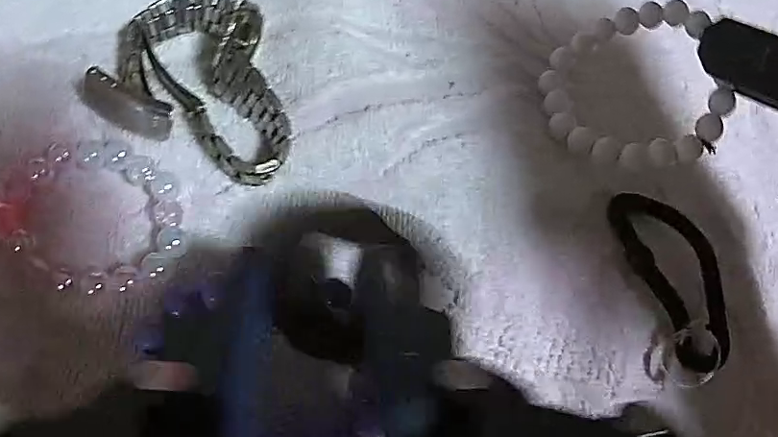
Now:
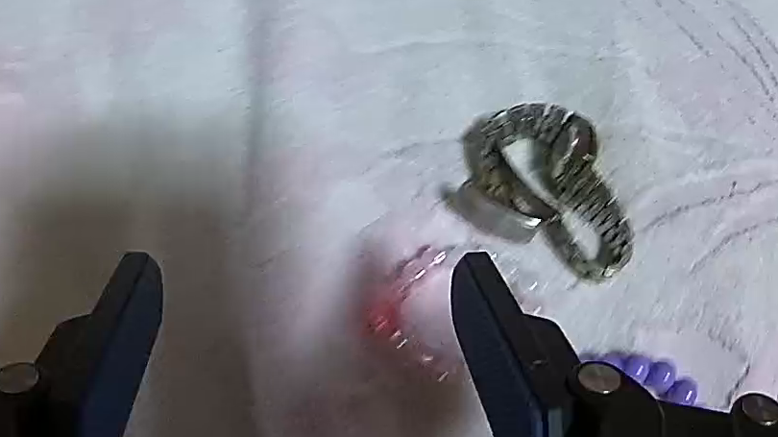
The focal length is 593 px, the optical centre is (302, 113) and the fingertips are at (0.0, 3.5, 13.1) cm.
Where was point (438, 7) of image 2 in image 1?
out of view
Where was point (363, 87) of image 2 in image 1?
out of view
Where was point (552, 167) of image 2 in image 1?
[213, 58]
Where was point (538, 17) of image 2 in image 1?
out of view
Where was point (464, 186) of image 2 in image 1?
[90, 74]
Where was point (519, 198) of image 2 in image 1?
[155, 87]
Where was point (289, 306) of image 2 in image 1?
out of view
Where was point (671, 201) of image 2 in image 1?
[359, 98]
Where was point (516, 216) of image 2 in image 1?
[156, 109]
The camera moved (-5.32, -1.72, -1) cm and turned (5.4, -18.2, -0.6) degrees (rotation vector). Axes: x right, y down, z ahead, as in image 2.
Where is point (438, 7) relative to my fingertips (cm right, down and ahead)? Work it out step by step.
Same point in image 1: out of view, so can't triangulate
Depth by eye ~ 24.4 cm
Right of the camera ~ 5.8 cm
Down from the camera ~ -4.5 cm
Offset = (right, down, depth) - fingertips = (5.8, -4.5, 24.4) - (0.0, 3.5, 13.1) = (5.8, -8.0, 11.3) cm
Would closing now pinch that exact spot? no
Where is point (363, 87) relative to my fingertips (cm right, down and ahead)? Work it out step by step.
Same point in image 1: out of view, so can't triangulate
Depth by eye ~ 21.3 cm
Right of the camera = (x - centre x) * depth / focal length = (363 - 302) * 21.3 / 593 = 2.2 cm
Down from the camera = (y - centre y) * depth / focal length = (87 - 113) * 21.3 / 593 = -0.9 cm
Offset = (right, down, depth) - fingertips = (2.2, -0.9, 21.3) - (0.0, 3.5, 13.1) = (2.2, -4.4, 8.2) cm
Would closing now pinch that exact spot? no
